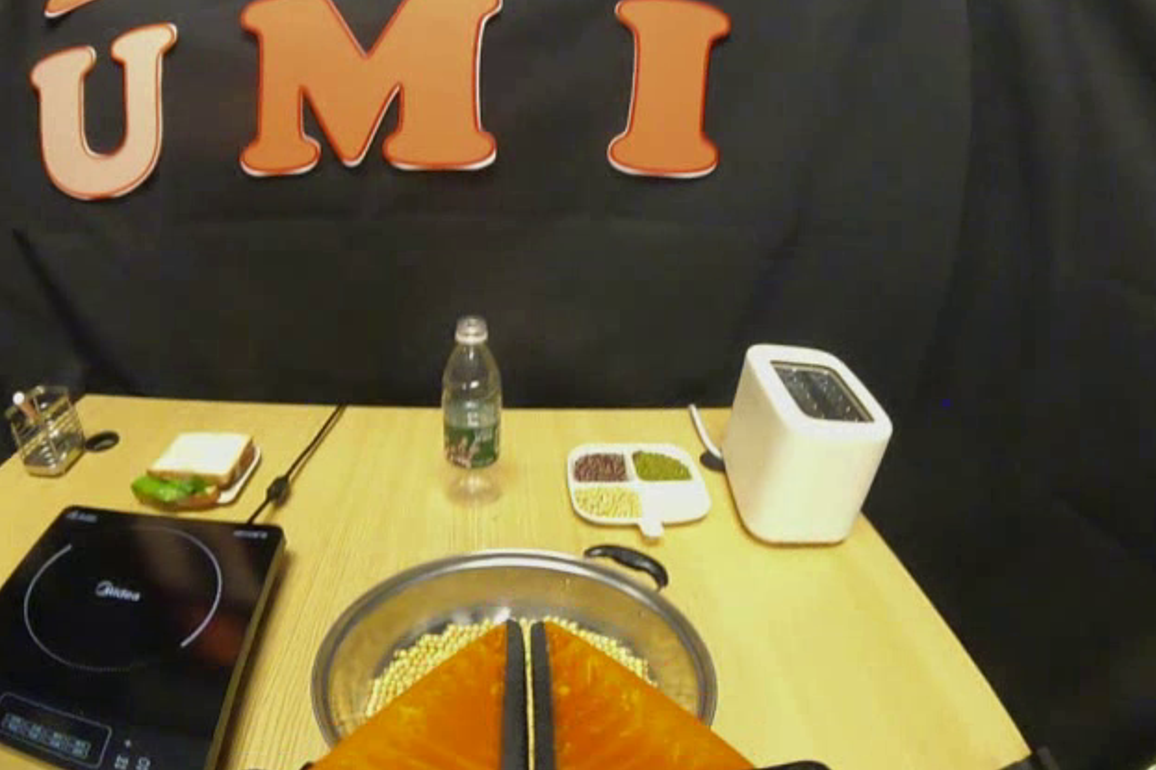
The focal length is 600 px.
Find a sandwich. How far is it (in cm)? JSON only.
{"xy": [206, 462], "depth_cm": 59.9}
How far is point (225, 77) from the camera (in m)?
0.680
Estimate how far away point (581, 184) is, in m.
0.755
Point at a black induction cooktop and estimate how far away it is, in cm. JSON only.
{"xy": [91, 676], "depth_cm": 29.3}
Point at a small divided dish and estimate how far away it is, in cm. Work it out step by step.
Location: (635, 487)
Endpoints: (568, 490), (706, 490)
Size in the image = 706 - 568 = 138 px
True size: about 15.0 cm
Distance from the camera = focal length * true size / size in the image = 600 * 15.0 / 138 = 65.2 cm
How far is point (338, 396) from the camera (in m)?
0.881
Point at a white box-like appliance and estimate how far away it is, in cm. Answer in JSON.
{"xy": [808, 435], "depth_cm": 47.6}
